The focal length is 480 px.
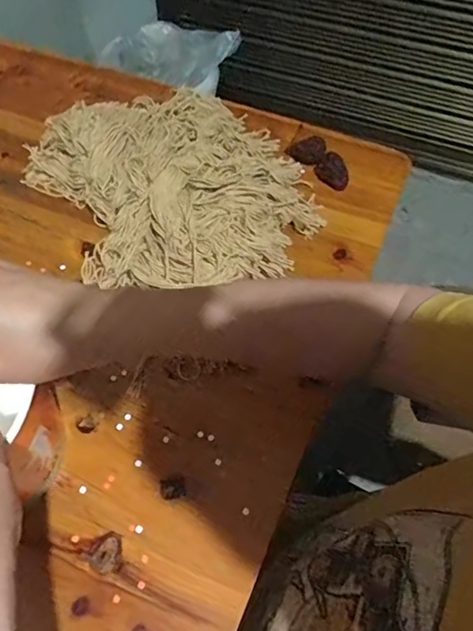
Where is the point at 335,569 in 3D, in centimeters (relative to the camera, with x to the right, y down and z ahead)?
(6.8, 17.5, 33.2)

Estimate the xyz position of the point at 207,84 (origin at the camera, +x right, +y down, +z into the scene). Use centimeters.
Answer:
(-7.6, -59.9, 126.0)

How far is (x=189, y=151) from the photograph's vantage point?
52.2 cm

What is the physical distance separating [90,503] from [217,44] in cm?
117.2

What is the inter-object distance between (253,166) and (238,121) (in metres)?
0.126

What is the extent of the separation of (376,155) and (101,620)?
533mm

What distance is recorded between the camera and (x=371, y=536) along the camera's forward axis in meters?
0.307

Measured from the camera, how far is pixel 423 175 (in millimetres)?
1489

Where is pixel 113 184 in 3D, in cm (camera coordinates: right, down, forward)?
(-12.9, -13.6, 49.9)

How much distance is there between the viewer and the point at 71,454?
398 millimetres

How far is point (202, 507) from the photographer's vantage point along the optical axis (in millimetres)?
380

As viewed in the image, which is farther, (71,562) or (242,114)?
(242,114)

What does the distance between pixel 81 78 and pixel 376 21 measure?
0.843 m

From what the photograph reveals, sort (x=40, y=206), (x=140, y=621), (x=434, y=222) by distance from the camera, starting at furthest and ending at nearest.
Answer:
(x=434, y=222) > (x=40, y=206) > (x=140, y=621)

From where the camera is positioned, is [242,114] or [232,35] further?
[232,35]

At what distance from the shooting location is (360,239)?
0.520m

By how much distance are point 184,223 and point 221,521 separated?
10.46 inches

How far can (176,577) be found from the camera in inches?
14.03

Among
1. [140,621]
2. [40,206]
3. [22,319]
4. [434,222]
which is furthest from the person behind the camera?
[434,222]

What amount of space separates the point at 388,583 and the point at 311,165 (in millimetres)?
446

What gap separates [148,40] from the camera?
1.186 m

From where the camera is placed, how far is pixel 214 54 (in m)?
1.226

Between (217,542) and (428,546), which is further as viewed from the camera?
(217,542)
